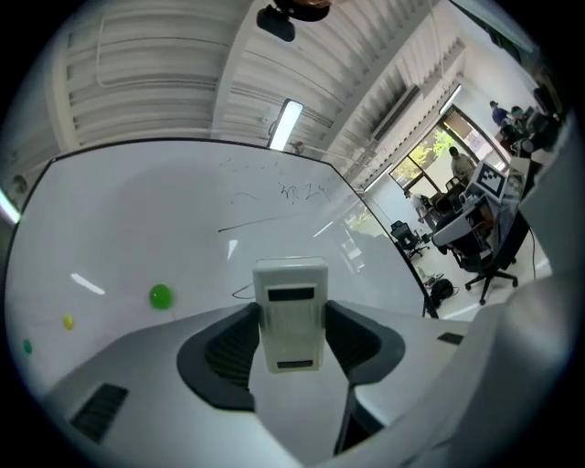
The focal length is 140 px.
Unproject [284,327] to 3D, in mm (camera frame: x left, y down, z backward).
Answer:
(5, 73, -91)

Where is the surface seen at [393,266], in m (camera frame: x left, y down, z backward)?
(-0.405, 0.142, -0.468)

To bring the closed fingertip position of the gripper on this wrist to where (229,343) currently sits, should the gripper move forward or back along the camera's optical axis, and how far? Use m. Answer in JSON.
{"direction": "back", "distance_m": 0.052}

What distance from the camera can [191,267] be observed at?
17.7 cm

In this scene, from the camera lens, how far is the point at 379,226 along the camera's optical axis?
24.43 inches

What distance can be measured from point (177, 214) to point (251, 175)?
224 mm

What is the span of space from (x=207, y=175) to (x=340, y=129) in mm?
2356

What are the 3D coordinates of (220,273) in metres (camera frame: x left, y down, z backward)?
(0.110, 0.067, -0.195)

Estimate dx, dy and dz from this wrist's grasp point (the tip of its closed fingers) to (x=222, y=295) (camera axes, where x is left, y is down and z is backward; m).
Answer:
(0.109, 0.041, -0.068)

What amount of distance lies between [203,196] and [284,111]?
1323 mm

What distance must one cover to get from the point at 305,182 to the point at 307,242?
10.64 inches

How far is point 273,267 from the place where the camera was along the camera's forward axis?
9.7cm

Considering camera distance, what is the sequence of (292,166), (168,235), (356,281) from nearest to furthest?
(168,235), (356,281), (292,166)

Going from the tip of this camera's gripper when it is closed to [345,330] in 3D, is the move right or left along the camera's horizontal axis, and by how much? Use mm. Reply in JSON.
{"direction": "right", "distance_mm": 24}

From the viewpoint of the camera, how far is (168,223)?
0.191 meters

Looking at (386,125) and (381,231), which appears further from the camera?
(386,125)

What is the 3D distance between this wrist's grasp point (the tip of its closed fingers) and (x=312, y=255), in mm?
200

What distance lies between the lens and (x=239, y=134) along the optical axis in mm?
1398

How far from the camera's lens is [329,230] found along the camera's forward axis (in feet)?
1.285

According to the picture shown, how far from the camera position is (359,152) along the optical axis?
2831 mm

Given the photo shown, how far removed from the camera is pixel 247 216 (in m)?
0.283

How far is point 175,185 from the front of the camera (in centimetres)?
23.4

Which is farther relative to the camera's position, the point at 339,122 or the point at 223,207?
the point at 339,122

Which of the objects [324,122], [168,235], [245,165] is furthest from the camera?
[324,122]

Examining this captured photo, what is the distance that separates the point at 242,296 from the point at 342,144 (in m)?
3.014

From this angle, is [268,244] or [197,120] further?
[197,120]

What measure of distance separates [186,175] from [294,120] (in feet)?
4.521
